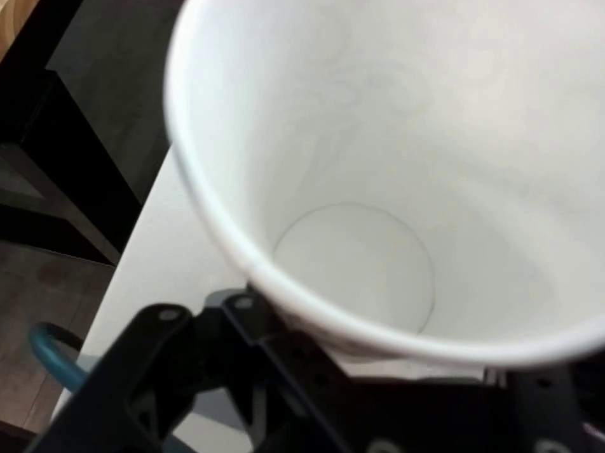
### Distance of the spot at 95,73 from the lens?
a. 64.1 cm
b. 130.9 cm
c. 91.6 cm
b

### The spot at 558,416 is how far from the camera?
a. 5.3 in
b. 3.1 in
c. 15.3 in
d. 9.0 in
b

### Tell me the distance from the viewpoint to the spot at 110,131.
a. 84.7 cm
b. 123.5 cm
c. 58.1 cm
b

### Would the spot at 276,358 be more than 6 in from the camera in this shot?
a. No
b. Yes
a

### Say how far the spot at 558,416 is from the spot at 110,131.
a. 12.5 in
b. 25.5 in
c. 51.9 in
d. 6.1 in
c

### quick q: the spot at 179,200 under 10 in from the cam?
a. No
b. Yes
b

